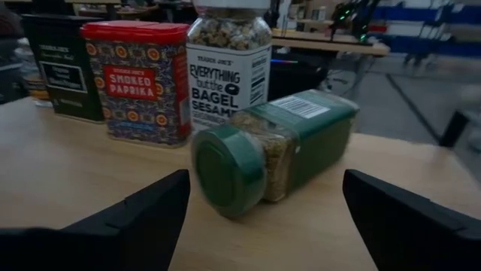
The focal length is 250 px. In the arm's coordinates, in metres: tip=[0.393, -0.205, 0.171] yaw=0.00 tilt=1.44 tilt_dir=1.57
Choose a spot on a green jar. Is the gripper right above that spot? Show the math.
Green jar: pixel (274, 147)
Going straight down, the gripper lands at: (265, 192)
Offset right in the image: about 0.005 m
Offset up in the image: about 0.015 m
Image right, in the arm's axes = (cos(yaw), sin(yaw)) = (cos(0.00), sin(0.00)) = (1.000, 0.000)
Image up, in the arm's axes = (-sin(yaw), cos(yaw)) = (0.000, 1.000)
Move = offset right * image right + offset up * image up = 0.005 * (1.000, 0.000) + 0.015 * (0.000, 1.000) = (0.005, 0.015) m
Goal = tip + move = (0.393, -0.205) + (0.005, 0.015) = (0.398, -0.190) m
Length of the move = sqrt(0.005^2 + 0.015^2) = 0.016 m
Lined up (within 0.02 m)? 0.016 < 0.02, so yes
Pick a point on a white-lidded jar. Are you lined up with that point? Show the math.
White-lidded jar: pixel (228, 64)
Going straight down, the gripper lands at: (265, 192)
Offset right in the image: about -0.018 m
Offset up in the image: about 0.051 m
Image right, in the arm's axes = (cos(yaw), sin(yaw)) = (cos(0.00), sin(0.00)) = (1.000, 0.000)
Image up, in the arm's axes = (-sin(yaw), cos(yaw)) = (0.000, 1.000)
Move = offset right * image right + offset up * image up = -0.018 * (1.000, 0.000) + 0.051 * (0.000, 1.000) = (-0.018, 0.051) m
Goal = tip + move = (0.393, -0.205) + (-0.018, 0.051) = (0.375, -0.154) m
Length of the move = sqrt((-0.018)^2 + 0.051^2) = 0.054 m
Lined up (within 0.02 m)? 0.054 >= 0.02, so no
